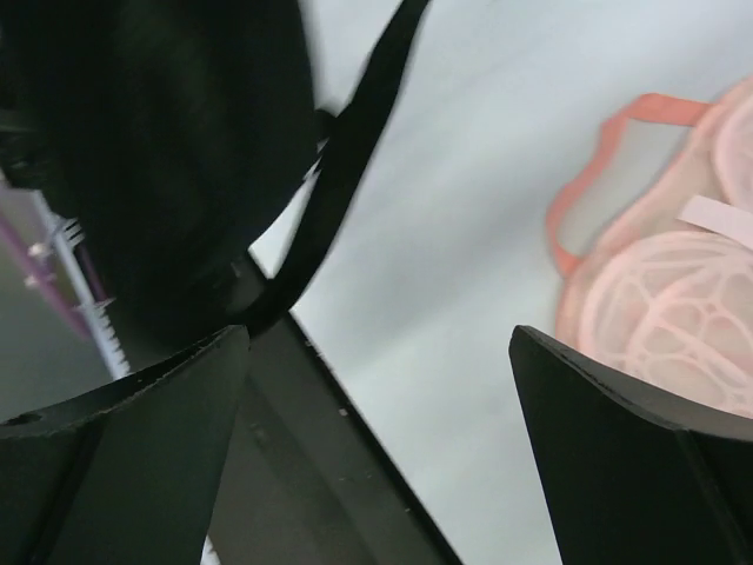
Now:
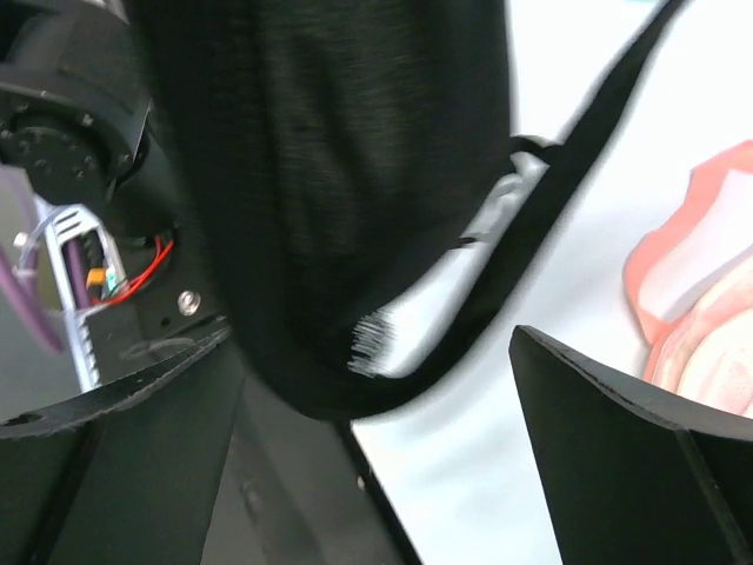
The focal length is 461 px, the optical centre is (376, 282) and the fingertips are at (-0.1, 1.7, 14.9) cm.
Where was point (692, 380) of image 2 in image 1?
[594, 301]
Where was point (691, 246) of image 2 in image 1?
[598, 191]
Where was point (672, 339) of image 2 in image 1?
[580, 270]
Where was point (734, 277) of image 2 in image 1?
[630, 215]
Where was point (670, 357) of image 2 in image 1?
[578, 284]
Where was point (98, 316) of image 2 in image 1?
[114, 305]
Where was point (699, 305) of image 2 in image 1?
[601, 240]
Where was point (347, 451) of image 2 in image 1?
[325, 382]
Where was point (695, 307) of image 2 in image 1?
[599, 243]
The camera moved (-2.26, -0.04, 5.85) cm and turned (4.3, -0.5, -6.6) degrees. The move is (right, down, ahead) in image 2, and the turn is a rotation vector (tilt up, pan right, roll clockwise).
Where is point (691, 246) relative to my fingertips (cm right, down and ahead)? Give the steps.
Match in image 1: (598, 191)
Lens distortion: small
With the camera's turn undone = (598, 191) rotated by (-4.3, 0.5, 6.6) degrees = (608, 252)
Parallax in x = 608 - 691 = -83 px
Pixels from centre = 608 - 376 = 232 px
Depth = (focal length * move right - pixels from centre * move ahead) / parallax = (461 * (-2.26) - 232 * 5.85) / (-83) = (-1041.86 - 1357.2) / (-83) = -2399.06 / (-83) = 28.9 cm
Right of the camera ≈ 20.1 cm
Down from the camera ≈ -2.3 cm
From the fingertips = (right, down, depth) - fingertips = (20.1, -2.3, 28.9) - (-0.1, 1.7, 14.9) = (20.2, -4.0, 14.0) cm
Would closing now pinch that exact spot? no
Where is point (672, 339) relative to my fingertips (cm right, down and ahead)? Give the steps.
Match in image 1: (580, 270)
Lens distortion: small
With the camera's turn undone = (580, 270) rotated by (-4.3, 0.5, 6.6) degrees = (583, 329)
Parallax in x = 583 - 672 = -89 px
Pixels from centre = 583 - 376 = 207 px
Depth = (focal length * move right - pixels from centre * move ahead) / parallax = (461 * (-2.26) - 207 * 5.85) / (-89) = (-1041.86 - 1210.95) / (-89) = -2252.81 / (-89) = 25.3 cm
Right of the camera ≈ 16.6 cm
Down from the camera ≈ 3.2 cm
From the fingertips = (right, down, depth) - fingertips = (16.6, 3.2, 25.3) - (-0.1, 1.7, 14.9) = (16.7, 1.5, 10.4) cm
Would closing now pinch that exact spot? no
